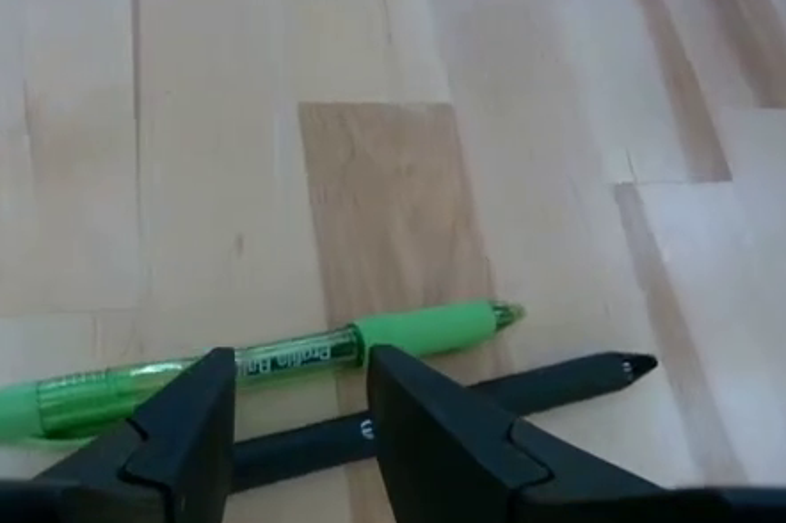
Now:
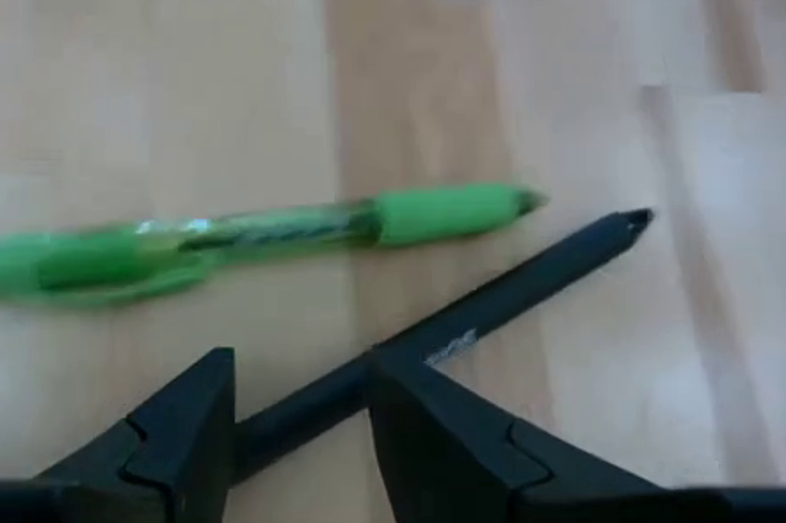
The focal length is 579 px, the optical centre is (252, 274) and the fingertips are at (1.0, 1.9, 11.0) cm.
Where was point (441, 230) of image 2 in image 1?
[422, 348]
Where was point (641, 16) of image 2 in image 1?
[605, 116]
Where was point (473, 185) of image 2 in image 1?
[453, 303]
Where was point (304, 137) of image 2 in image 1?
[289, 268]
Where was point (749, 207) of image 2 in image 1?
[728, 296]
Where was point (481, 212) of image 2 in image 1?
[459, 328]
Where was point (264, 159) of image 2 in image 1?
[251, 292]
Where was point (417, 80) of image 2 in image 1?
[393, 202]
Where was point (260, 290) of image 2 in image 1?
[253, 422]
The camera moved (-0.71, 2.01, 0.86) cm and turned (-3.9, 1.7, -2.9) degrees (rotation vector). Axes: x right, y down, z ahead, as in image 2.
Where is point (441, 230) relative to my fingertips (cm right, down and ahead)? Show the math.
Match in image 1: (422, 348)
Lens distortion: small
Corrected for the turn = (422, 348) rotated by (3.9, -1.7, 2.9) degrees = (400, 316)
Parallax in y = 316 - 230 = 86 px
Pixels from centre = 316 - 274 = 42 px
Depth = (focal length * move down - pixels from centre * move ahead) / parallax = (579 * 2.01 - 42 * 0.86) / 86 = (1163.79 - 36.12) / 86 = 1127.67 / 86 = 13.1 cm
Right of the camera = (x - centre x) * depth / focal length = (441 - 252) * 13.1 / 579 = 4.3 cm
Down from the camera = (y - centre y) * depth / focal length = (230 - 274) * 13.1 / 579 = -1.0 cm
Offset = (right, down, depth) - fingertips = (4.3, -1.0, 13.1) - (1.0, 1.9, 11.0) = (3.3, -2.9, 2.1) cm
Between the fingers? no
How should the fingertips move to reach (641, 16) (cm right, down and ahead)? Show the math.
Match in image 1: (605, 116)
Lens distortion: small
Corrected for the turn = (605, 116) rotated by (3.9, -1.7, 2.9) degrees = (597, 94)
Parallax in y = 94 - 16 = 78 px
Pixels from centre = 94 - 274 = -180 px
Depth = (focal length * move down - pixels from centre * move ahead) / parallax = (579 * 2.01 - (-180) * 0.86) / 78 = (1163.79 - (-154.8)) / 78 = 1318.59 / 78 = 16.9 cm
Right of the camera ~ 11.5 cm
Down from the camera ~ -7.6 cm
Offset = (right, down, depth) - fingertips = (11.5, -7.6, 16.9) - (1.0, 1.9, 11.0) = (10.5, -9.5, 5.9) cm
Between the fingers? no
